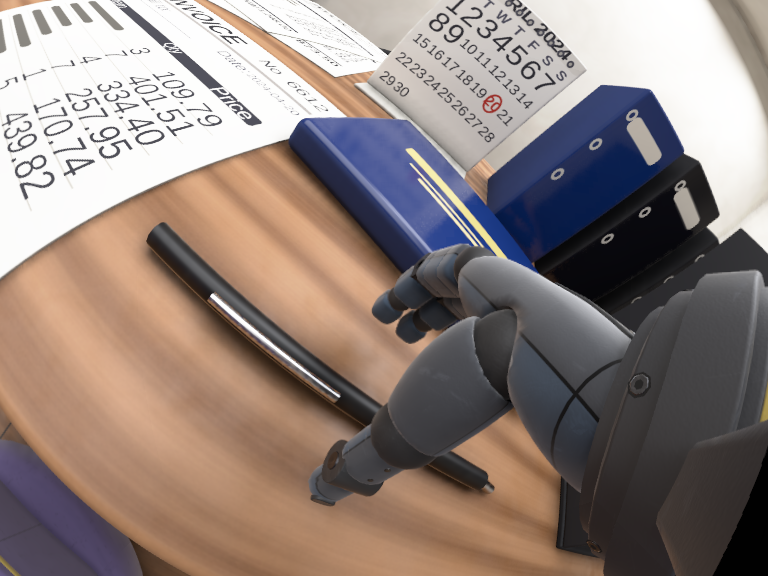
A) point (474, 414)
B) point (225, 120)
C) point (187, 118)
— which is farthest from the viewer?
point (225, 120)

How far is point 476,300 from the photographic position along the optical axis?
8.9cm

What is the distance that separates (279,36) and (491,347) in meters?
0.605

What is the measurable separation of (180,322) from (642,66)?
2413 millimetres

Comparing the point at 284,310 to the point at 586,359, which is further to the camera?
the point at 284,310

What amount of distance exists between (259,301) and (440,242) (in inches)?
6.28

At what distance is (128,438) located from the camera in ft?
0.297

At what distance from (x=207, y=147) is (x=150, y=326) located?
0.145 m

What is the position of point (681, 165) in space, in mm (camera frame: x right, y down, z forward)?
(490, -202, 322)

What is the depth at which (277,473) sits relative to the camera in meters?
0.126

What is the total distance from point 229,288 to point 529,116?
1.767 ft

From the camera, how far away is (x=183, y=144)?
17.9 cm

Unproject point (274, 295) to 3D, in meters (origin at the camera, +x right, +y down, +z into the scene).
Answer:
(-0.065, 0.004, 0.178)

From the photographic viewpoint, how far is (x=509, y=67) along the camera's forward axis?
40.8 centimetres

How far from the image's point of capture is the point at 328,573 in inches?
4.25

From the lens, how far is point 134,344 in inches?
4.40

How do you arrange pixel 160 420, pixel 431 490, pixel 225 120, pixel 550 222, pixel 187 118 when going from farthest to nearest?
pixel 550 222 → pixel 225 120 → pixel 187 118 → pixel 431 490 → pixel 160 420

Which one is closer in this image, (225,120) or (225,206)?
(225,206)

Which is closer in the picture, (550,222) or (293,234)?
(293,234)

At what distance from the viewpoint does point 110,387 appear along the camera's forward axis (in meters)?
0.095

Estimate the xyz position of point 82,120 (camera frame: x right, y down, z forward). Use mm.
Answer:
(-214, -119, 125)

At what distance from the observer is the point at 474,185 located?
570 millimetres

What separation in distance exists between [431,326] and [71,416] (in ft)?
0.607
